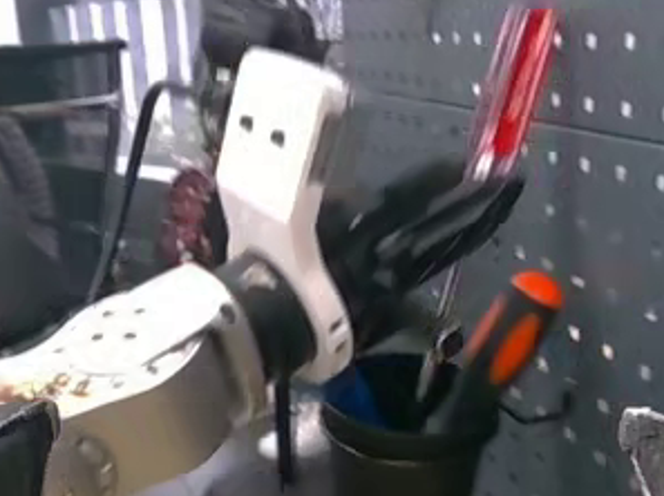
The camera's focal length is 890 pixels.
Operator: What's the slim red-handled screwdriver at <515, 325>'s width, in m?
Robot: I'd say 0.023 metres.
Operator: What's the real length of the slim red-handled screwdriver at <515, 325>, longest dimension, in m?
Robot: 0.075 metres, roughly.
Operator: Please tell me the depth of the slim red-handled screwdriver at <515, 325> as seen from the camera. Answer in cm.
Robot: Around 35.0 centimetres.
